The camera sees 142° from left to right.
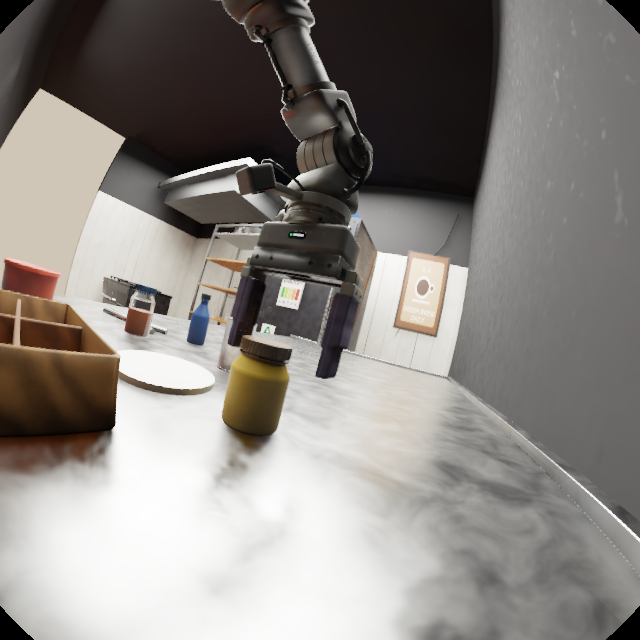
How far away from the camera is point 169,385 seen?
0.253m

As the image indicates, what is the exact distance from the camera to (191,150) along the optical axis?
318.2 cm

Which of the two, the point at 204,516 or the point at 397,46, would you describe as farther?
the point at 397,46

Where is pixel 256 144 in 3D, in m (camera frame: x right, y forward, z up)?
(-0.881, 2.942, 2.435)

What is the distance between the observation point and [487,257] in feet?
5.470

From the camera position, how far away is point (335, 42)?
121.9 cm

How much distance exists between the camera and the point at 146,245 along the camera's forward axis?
373.0cm

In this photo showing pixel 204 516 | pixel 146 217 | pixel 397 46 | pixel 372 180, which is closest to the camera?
pixel 204 516

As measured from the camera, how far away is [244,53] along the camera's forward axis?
1.392 meters

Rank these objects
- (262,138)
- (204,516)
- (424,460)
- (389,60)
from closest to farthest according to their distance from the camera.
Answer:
(204,516), (424,460), (389,60), (262,138)

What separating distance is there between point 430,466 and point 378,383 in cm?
54.5

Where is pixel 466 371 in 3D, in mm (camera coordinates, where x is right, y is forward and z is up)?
(1102, 1706, -387)

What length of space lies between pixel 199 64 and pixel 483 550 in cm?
333.8

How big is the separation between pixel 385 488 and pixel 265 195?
3.729 m

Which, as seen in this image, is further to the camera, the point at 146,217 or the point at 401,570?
the point at 146,217

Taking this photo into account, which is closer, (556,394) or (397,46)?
(556,394)

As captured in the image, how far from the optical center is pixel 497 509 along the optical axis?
141mm

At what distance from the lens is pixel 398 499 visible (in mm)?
161

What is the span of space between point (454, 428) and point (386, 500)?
12.31 inches

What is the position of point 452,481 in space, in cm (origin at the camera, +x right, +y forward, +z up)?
(13.0, 19.6, -15.9)

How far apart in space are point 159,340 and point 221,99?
3114 millimetres

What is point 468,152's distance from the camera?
2078 millimetres

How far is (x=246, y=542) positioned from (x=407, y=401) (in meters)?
0.549
